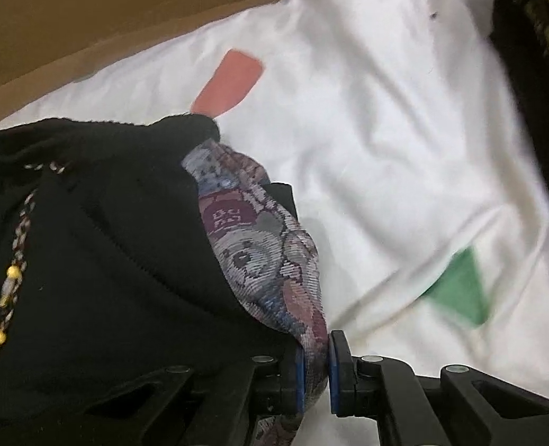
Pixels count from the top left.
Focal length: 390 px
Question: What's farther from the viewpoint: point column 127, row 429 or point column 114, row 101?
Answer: point column 114, row 101

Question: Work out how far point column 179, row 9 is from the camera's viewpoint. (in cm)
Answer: roughly 40.6 cm

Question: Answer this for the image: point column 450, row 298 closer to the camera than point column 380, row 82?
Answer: yes

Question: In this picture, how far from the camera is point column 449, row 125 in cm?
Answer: roughly 22.9 cm

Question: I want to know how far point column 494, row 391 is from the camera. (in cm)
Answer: roughly 7.3 cm

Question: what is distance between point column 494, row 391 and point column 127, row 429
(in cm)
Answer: roughly 7.9 cm

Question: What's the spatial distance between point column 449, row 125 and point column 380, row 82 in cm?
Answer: roughly 5.9 cm

